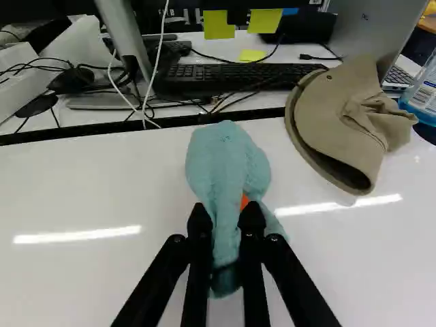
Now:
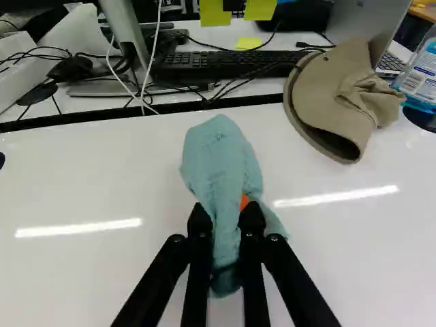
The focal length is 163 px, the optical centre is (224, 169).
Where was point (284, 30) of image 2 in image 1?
[287, 42]
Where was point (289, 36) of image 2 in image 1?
[293, 48]
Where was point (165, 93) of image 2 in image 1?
[168, 106]
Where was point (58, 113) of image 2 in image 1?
[57, 126]
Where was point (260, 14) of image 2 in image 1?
[264, 27]
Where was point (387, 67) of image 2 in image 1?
[394, 80]
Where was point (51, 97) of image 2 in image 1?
[50, 109]
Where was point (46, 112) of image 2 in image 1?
[45, 124]
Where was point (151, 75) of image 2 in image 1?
[153, 88]
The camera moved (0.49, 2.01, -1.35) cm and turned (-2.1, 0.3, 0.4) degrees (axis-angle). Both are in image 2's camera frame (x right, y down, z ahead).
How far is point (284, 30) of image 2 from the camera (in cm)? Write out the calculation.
Same point in image 1: (287, 42)
Lens distortion: small
With the camera's turn undone = (287, 42) rotated by (2.1, -0.3, -0.4) degrees = (287, 32)
Parallax in x = 287 − 284 = 3 px, too small to triangulate
Estimated depth ≈ 58.8 cm
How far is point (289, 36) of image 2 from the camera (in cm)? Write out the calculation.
Same point in image 1: (293, 48)
Lens distortion: small
With the camera's turn undone = (293, 48) rotated by (2.1, -0.3, -0.4) degrees = (293, 38)
Parallax in x = 293 − 289 = 4 px, too small to triangulate
Estimated depth ≈ 55.7 cm
